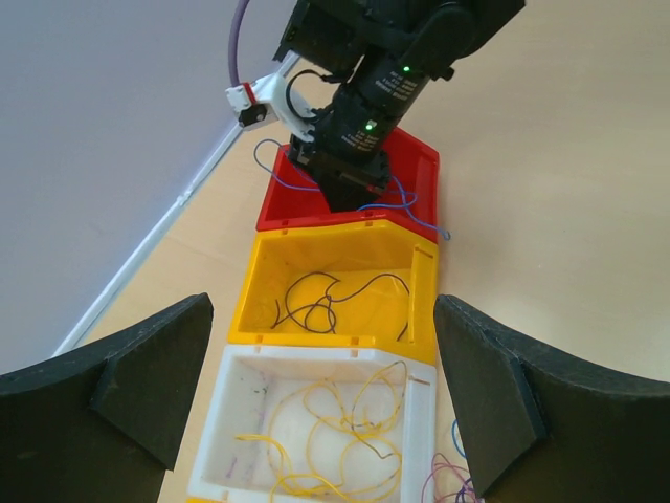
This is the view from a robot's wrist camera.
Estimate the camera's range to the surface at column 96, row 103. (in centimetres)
Estimated at 49.4 cm.
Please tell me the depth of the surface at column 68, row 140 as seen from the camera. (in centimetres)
Depth: 48.3 cm.
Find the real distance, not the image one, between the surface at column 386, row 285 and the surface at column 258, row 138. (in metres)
My estimate is 0.343 m.
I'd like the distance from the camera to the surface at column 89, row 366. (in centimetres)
About 8.3 cm.
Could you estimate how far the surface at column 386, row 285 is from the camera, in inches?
Around 16.8 in.
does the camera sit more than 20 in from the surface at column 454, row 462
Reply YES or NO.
NO
